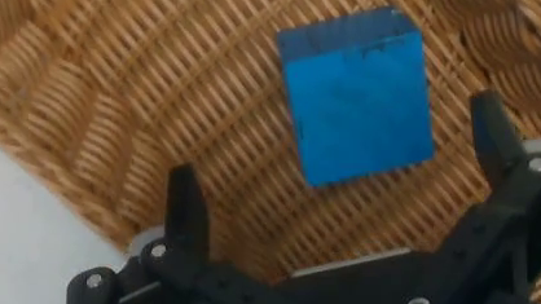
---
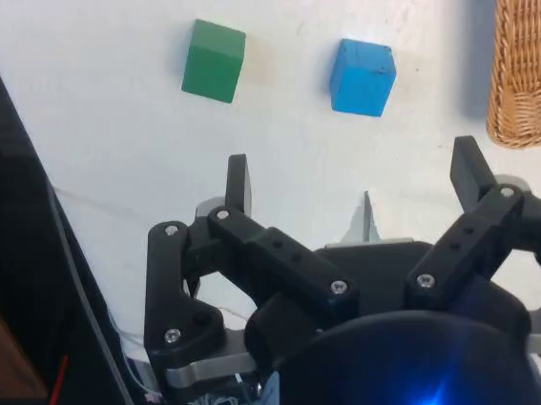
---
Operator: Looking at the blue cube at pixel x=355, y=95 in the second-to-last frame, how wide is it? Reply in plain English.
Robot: The span of the blue cube at pixel x=355, y=95 in the second-to-last frame from edge to edge is 1.9 inches.
